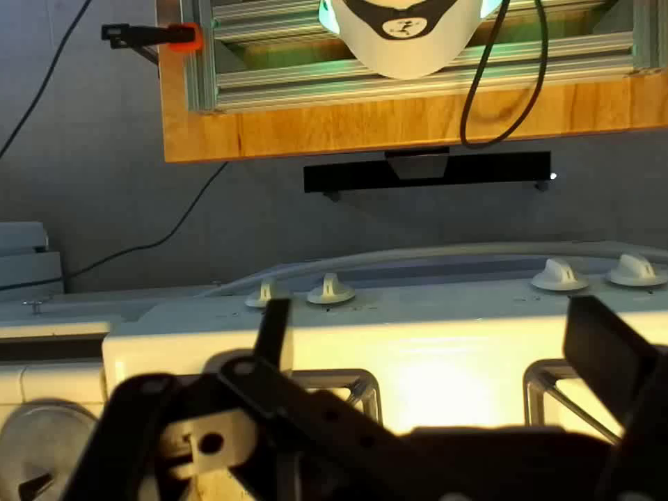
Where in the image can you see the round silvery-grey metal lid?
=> [41, 442]
